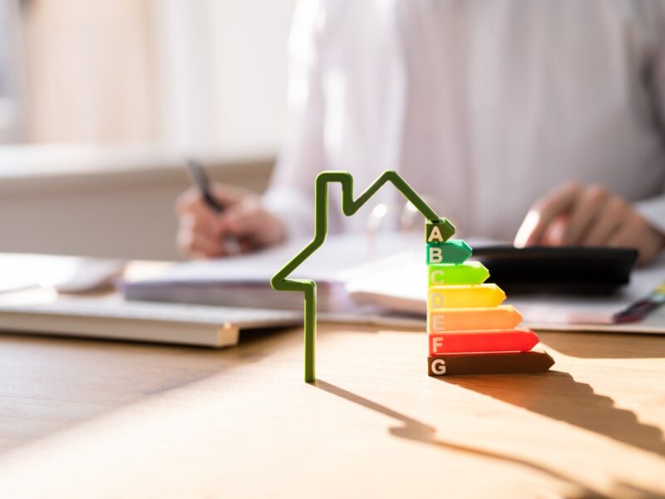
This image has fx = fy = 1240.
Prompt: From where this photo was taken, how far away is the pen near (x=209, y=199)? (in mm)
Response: Estimated at 1050 millimetres.

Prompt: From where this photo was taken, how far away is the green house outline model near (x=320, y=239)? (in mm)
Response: Estimated at 615 millimetres.

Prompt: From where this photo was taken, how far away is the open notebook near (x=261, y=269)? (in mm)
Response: Estimated at 859 millimetres.

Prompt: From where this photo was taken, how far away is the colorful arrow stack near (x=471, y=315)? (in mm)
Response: Estimated at 625 millimetres.

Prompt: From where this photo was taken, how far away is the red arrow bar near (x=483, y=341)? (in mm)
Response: Estimated at 628 millimetres.

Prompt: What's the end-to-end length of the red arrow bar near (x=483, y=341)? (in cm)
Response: Looks like 5.5 centimetres.

